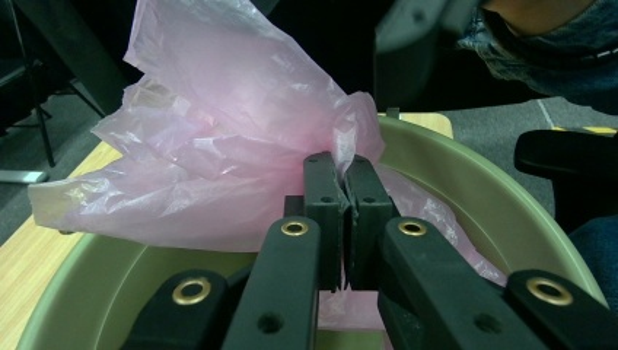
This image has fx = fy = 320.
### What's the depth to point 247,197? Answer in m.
The camera is 0.126 m from point 247,197.

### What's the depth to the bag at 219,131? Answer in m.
The camera is 0.126 m from the bag at 219,131.

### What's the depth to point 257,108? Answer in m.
The camera is 0.117 m from point 257,108.

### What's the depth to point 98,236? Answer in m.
The camera is 0.157 m from point 98,236.

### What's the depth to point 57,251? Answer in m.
The camera is 0.407 m from point 57,251.

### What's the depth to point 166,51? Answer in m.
The camera is 0.114 m from point 166,51.

